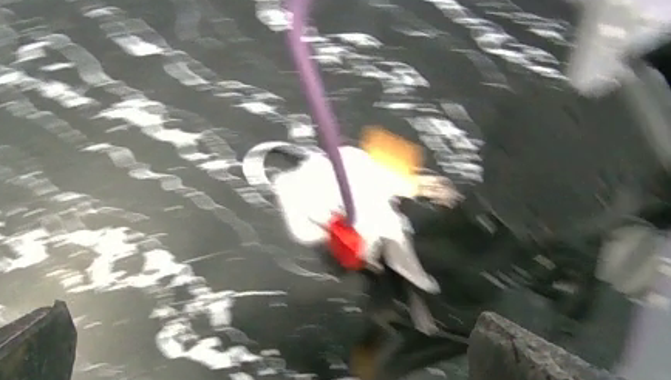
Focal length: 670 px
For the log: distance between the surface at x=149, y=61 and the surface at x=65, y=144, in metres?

0.096

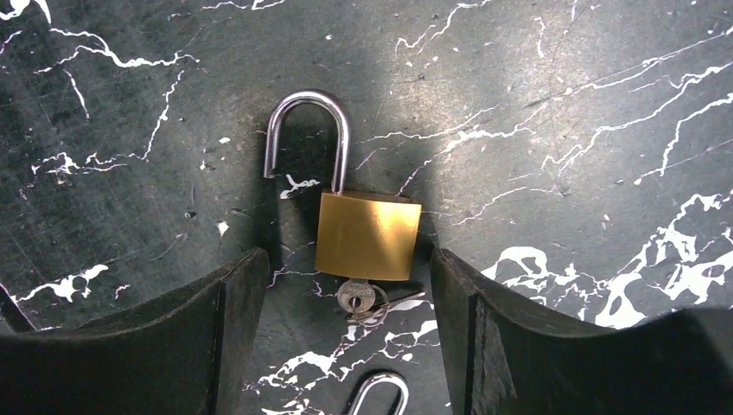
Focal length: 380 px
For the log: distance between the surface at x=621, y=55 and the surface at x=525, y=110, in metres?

0.038

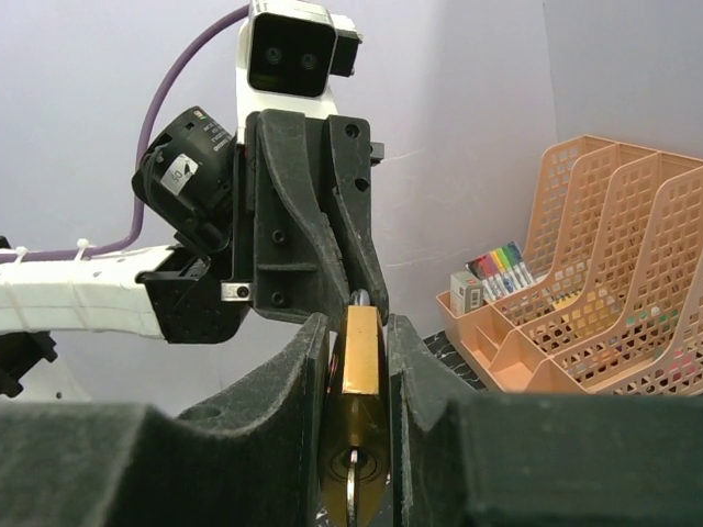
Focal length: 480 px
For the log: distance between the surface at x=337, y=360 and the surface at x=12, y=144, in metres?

0.704

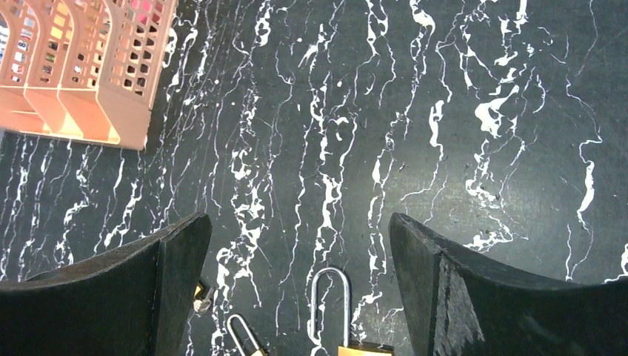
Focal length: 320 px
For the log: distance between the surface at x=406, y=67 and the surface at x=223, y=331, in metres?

0.396

